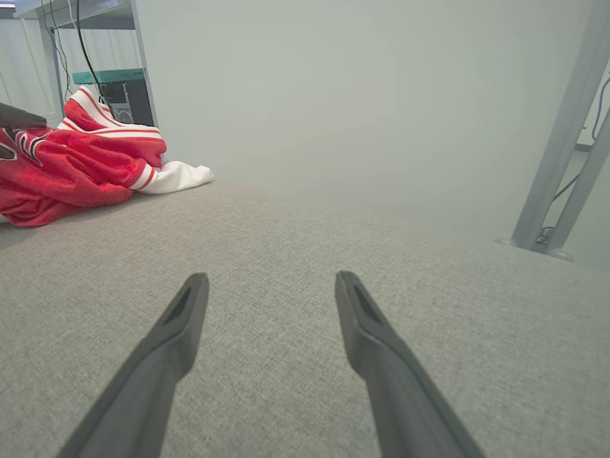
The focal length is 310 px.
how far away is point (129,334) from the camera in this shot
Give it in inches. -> Around 5.8 inches.
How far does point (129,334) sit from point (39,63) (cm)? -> approx 283.4 centimetres
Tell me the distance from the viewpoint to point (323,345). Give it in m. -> It's about 0.147 metres away.
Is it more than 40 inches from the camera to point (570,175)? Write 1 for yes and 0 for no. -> 0
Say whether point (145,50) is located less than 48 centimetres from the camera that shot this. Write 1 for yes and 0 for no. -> 0
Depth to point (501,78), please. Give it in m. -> Estimated at 0.488 metres.
